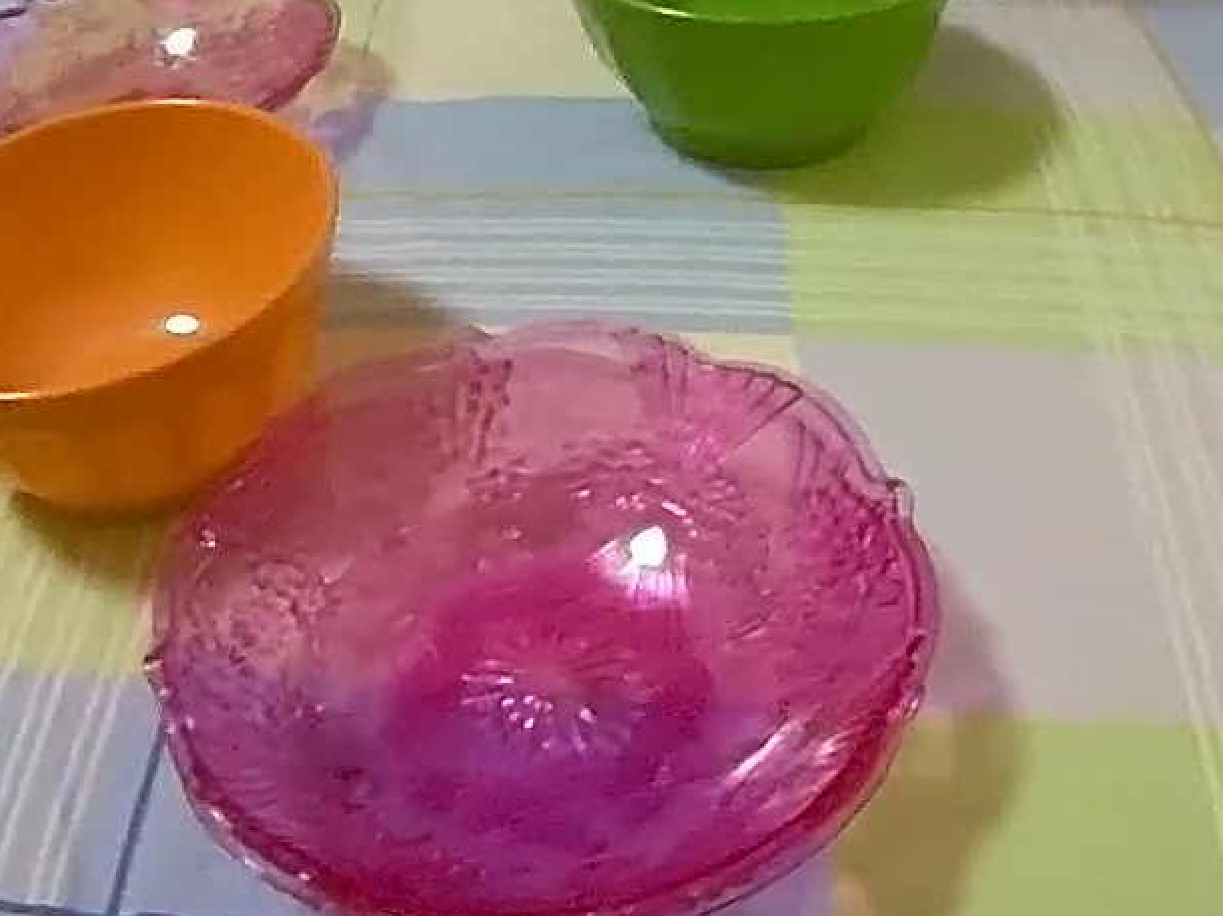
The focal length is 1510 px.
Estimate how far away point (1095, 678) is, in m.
0.36
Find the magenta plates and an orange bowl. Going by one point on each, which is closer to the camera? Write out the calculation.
Magenta plates: pixel (546, 628), depth ≈ 38.0 cm
Orange bowl: pixel (95, 317), depth ≈ 47.8 cm
Comparison: 38.0 < 47.8
Closer: magenta plates
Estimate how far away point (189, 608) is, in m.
0.35
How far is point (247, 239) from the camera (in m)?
0.46
